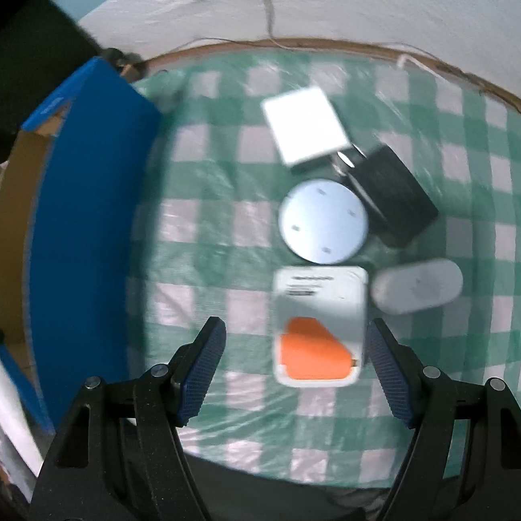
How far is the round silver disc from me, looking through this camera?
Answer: ~6.4 inches
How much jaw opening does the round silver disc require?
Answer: ~2.4 inches
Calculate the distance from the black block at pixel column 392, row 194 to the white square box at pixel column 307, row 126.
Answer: ~3.1 inches
